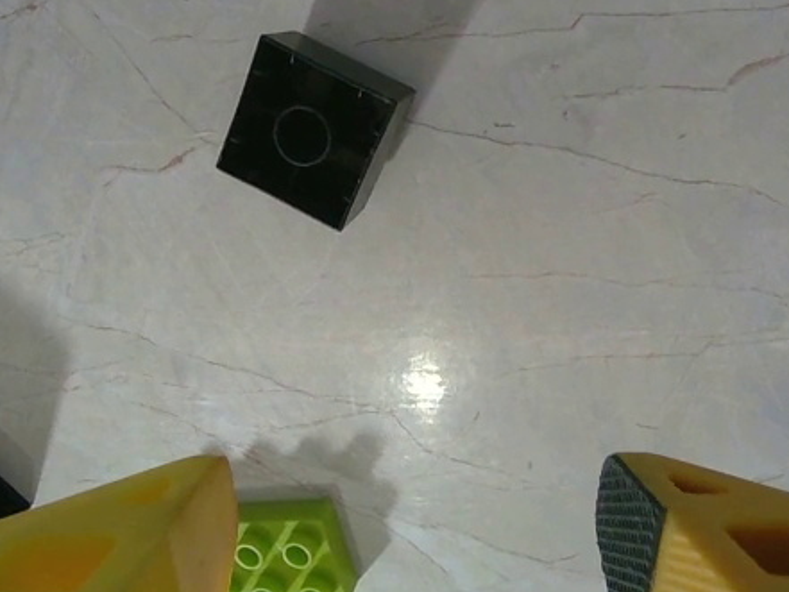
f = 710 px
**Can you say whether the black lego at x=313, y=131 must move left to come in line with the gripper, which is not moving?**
no

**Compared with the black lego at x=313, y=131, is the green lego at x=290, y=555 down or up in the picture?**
down

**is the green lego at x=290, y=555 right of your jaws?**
no

